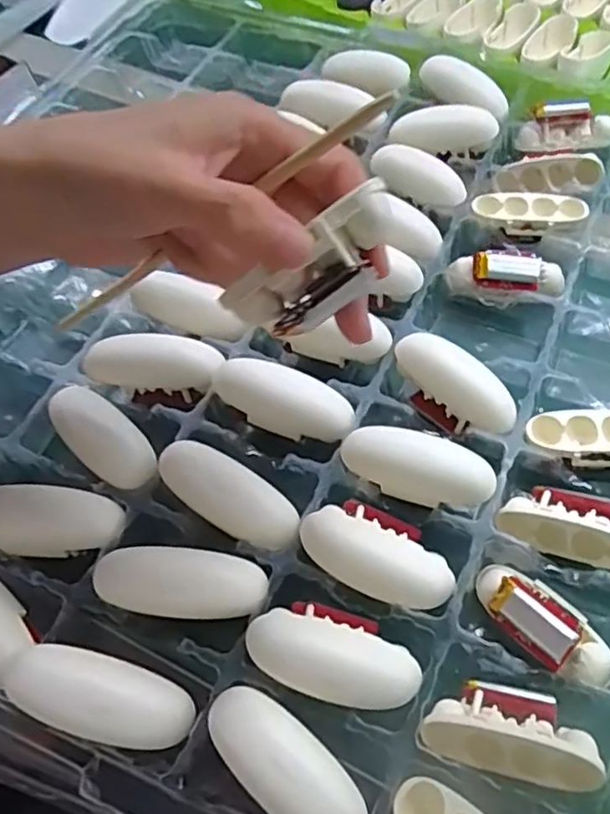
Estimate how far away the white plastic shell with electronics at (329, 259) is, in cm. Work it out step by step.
Edges: (227, 309), (384, 184)
Physical size ≈ 6.3 cm
Apparent size = √((384 − 227)² + (309 − 184)²) = 201 px
Focal length ≈ 640 px
Depth = focal length × physical size ÷ apparent size = 640 × 6.3 ÷ 201 = 20.1 cm
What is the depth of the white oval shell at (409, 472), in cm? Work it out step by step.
Edges: (341, 445), (494, 489)
Physical size ≈ 7.0 cm
Apparent size = √((494 − 341)² + (489 − 445)²) = 159 px
Depth = focal length × physical size ÷ apparent size = 640 × 7.0 ÷ 159 = 28.2 cm
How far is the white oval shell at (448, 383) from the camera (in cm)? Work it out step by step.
Edges: (411, 334), (505, 434)
Physical size ≈ 6.5 cm
Apparent size = √((505 − 411)² + (434 − 334)²) = 137 px
Depth = focal length × physical size ÷ apparent size = 640 × 6.5 ÷ 137 = 30.4 cm
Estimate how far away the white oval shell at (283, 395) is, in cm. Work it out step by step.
Edges: (215, 373), (352, 428)
Physical size ≈ 7.0 cm
Apparent size = √((352 − 215)² + (428 − 373)²) = 148 px
Depth = focal length × physical size ÷ apparent size = 640 × 7.0 ÷ 148 = 30.3 cm
